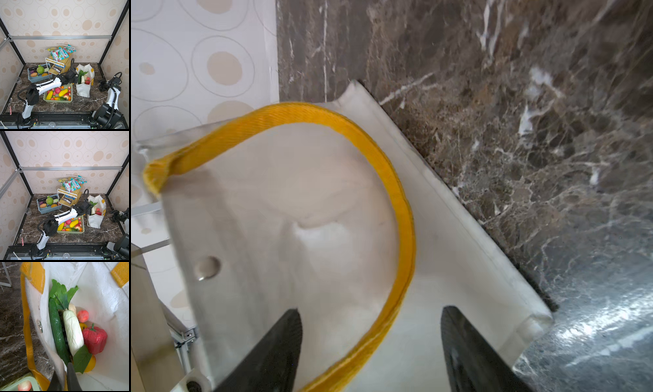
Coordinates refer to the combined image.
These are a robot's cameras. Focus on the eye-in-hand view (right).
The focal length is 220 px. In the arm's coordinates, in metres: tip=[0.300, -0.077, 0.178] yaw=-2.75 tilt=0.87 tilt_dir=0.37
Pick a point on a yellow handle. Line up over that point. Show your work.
Yellow handle: at (401, 217)
Where the gripper would land: (511, 199)
Gap right in the picture ≈ -0.052 m
Gap up in the picture ≈ -0.007 m
Picture right, in the arm's axes = (cos(yaw), sin(yaw)) = (cos(-2.75), sin(-2.75)) = (-0.924, -0.382)
Picture up, in the arm's axes = (-sin(yaw), cos(yaw)) = (0.382, -0.924)
Move = gap right × picture right + gap up × picture up = -0.052 × (-0.924, -0.382) + (-0.007) × (0.382, -0.924) = (0.045, 0.026) m
Target = tip + move = (0.300, -0.077) + (0.045, 0.026) = (0.345, -0.051) m
Length of the move = √(0.045² + 0.026²) = 0.052 m
Lined up before the move (within 0.02 m)? 0.052 ≥ 0.02, so no
